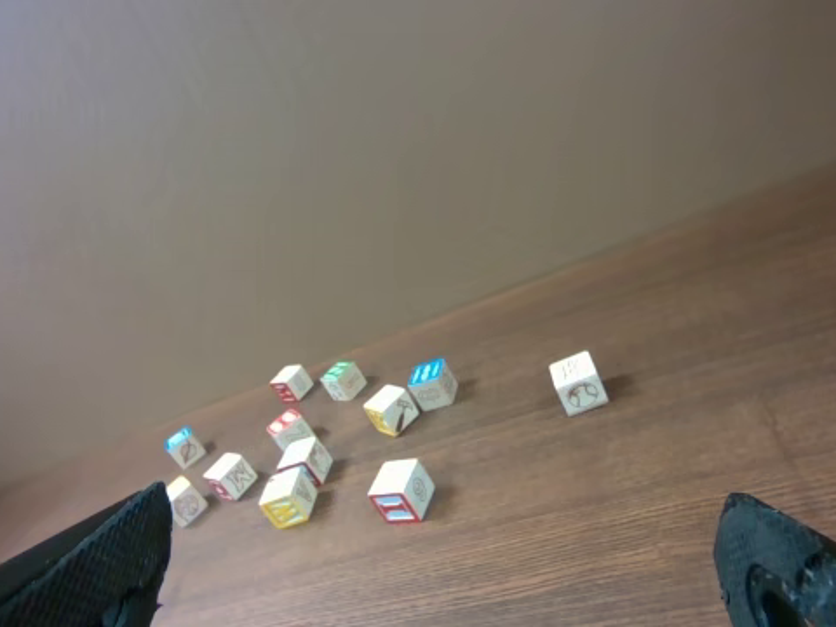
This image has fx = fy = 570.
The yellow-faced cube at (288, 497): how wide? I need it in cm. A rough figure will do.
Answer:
Approximately 4 centimetres
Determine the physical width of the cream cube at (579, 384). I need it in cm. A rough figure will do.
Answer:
Approximately 3 centimetres
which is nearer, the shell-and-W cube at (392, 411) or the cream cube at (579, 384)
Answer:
The cream cube
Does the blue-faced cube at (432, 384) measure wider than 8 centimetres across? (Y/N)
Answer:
N
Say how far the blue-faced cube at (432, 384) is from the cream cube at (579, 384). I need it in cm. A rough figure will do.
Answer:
Approximately 14 centimetres
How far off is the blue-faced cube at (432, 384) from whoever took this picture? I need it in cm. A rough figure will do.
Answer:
Approximately 47 centimetres
